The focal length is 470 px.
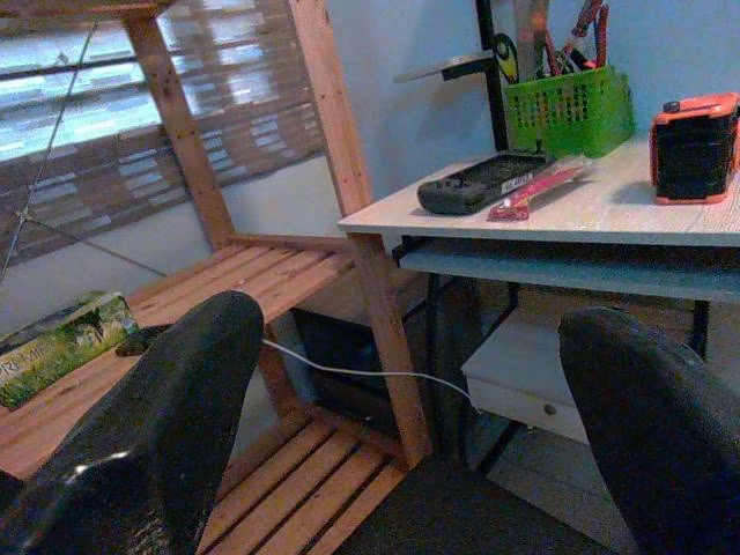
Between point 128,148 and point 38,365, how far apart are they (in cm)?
47.4

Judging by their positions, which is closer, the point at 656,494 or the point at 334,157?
the point at 656,494

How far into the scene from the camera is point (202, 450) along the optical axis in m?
0.071

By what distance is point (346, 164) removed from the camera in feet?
2.243

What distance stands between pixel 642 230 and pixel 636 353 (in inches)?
15.34

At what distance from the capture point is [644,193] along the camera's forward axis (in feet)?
1.604

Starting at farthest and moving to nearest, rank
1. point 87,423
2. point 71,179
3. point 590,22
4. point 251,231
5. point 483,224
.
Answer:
1. point 251,231
2. point 71,179
3. point 590,22
4. point 483,224
5. point 87,423

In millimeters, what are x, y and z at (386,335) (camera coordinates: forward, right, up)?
(784, 22, -93)

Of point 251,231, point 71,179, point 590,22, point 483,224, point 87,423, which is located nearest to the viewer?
point 87,423

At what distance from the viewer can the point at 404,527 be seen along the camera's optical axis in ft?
1.885

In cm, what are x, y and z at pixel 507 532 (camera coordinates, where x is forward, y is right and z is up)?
(53.6, 15.2, -28.7)

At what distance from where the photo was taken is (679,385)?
0.069 metres

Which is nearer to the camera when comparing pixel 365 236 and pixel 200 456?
pixel 200 456

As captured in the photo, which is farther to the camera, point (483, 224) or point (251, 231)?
point (251, 231)

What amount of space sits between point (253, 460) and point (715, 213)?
39.24 inches

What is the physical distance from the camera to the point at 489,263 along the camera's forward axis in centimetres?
58.7

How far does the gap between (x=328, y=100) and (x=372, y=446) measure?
0.728 meters

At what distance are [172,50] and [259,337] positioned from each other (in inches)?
40.22

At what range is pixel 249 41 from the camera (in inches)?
40.51

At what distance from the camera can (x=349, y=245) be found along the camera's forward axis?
0.762m

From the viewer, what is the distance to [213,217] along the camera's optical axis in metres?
1.008

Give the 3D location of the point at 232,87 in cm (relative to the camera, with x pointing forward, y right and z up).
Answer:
(101.9, -30.4, 41.8)
